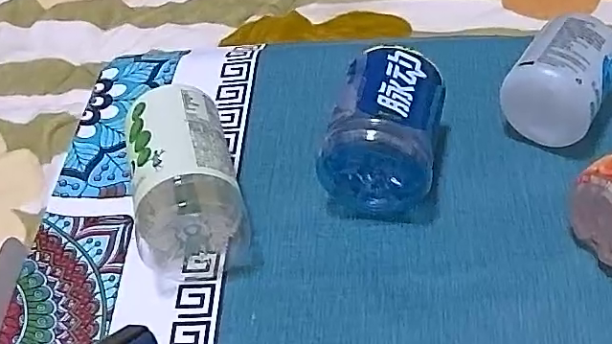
Prompt: Suppose I flip the picture like a mirror. Where does the grey-white cup at column 562, row 88 land relative to the green-white cup at column 186, row 165: right or left?
Response: left

Prompt: When a scanner sweeps this picture from top to bottom, does it reach the grey-white cup at column 562, row 88 earlier than the green-white cup at column 186, row 165?
Response: yes

Prompt: Hooking the green-white cup at column 186, row 165 and towing it leftward across the picture would take it which way, away from the centre or toward the centre?
Response: away from the centre

Prompt: A cursor meant for the grey-white cup at column 562, row 88 was placed on the blue cup at column 382, row 117 by mistake. Which direction, as seen in this photo, corrects it: left or right?
Response: right

